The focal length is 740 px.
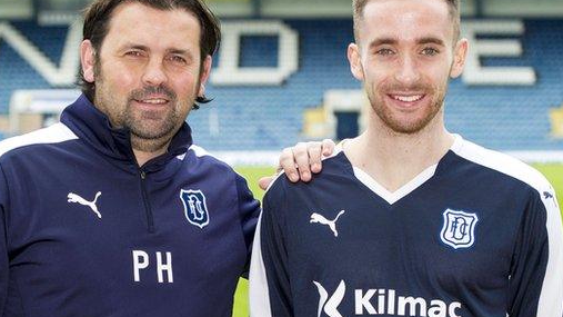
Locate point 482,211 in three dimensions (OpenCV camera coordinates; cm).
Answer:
(64, 17, 237)

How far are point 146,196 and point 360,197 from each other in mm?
725

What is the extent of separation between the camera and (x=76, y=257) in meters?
2.39

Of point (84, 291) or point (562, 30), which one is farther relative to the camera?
point (562, 30)

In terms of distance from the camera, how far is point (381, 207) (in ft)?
7.90

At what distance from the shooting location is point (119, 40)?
2.52 meters

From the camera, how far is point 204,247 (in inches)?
102

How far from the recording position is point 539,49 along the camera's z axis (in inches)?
1124

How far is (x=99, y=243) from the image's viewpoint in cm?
241

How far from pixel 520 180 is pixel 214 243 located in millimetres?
1055

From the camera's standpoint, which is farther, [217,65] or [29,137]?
[217,65]

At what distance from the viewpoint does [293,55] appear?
2830cm

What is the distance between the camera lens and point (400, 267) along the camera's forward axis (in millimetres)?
2340

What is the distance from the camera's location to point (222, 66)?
92.8ft

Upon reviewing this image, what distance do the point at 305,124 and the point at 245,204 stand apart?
22860mm

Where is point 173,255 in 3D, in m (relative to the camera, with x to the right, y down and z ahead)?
(-0.36, 0.32, 2.48)

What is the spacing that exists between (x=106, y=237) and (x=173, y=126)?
44 centimetres

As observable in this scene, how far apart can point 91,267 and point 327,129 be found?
23.1m

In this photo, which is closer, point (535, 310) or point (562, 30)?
point (535, 310)

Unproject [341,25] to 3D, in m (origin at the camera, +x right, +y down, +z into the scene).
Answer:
(2.36, -5.25, 29.21)

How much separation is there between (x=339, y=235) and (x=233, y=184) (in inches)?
24.9
